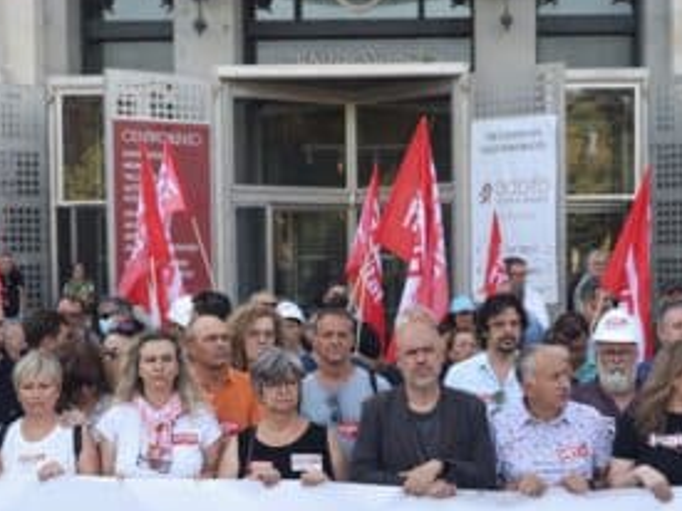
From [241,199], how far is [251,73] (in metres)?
1.64

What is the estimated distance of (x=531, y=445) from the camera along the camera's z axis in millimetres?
5880

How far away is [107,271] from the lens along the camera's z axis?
17545 mm

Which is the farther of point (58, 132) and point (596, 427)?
point (58, 132)

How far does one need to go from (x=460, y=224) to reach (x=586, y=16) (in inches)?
145

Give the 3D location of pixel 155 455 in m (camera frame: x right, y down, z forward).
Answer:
(-0.79, 0.85, 6.29)

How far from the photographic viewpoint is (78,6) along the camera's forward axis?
19519mm

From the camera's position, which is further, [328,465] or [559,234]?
[559,234]

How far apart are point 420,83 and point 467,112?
0.86 meters

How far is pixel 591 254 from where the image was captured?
16691mm

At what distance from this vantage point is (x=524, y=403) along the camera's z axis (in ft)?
19.8

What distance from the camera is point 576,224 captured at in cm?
1697

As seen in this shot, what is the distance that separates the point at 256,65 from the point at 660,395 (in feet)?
42.6

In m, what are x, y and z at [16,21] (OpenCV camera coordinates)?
(-3.88, -2.81, 17.82)

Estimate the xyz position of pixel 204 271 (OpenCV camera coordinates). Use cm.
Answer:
(-154, 18, 1676)

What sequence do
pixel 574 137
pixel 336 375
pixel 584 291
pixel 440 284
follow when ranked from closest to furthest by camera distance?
pixel 336 375
pixel 440 284
pixel 584 291
pixel 574 137

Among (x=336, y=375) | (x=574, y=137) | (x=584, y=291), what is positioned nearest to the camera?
(x=336, y=375)

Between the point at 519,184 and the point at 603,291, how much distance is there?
5135 millimetres

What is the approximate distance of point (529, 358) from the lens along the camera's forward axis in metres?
5.84

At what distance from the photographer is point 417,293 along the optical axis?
1160 centimetres

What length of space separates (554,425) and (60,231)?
12.3m

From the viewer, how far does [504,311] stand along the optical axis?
8.06 meters

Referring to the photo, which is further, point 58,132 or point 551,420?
point 58,132
